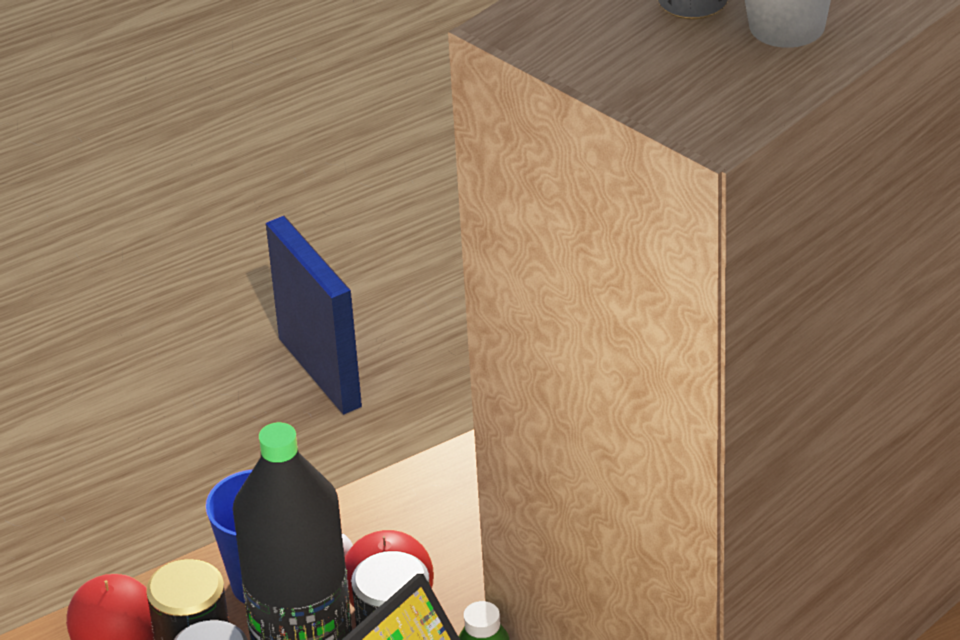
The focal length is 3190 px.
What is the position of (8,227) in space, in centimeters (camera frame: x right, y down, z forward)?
(-71.2, -14.0, 481.6)

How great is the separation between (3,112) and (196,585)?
2.436 metres

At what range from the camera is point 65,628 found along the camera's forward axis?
285.8cm

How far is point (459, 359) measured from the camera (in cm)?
454.0

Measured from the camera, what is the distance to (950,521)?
2.745m

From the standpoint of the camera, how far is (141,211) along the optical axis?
483.0 cm

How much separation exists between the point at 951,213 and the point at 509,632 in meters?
0.557

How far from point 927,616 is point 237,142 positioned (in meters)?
2.348

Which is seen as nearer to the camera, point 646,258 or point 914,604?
point 646,258

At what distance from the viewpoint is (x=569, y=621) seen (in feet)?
8.771

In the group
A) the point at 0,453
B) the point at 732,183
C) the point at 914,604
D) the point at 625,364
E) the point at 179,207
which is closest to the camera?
the point at 732,183

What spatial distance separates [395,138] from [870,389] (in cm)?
247.5

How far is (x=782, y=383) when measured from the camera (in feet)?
7.921

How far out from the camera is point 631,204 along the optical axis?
7.580ft

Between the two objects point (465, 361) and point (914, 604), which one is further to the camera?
point (465, 361)

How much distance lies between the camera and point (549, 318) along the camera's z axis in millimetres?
2462

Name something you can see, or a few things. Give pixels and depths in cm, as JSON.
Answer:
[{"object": "bottle", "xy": [291, 546], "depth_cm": 260.1}]

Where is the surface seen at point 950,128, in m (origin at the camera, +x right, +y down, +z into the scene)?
(0.359, -0.146, 2.435)
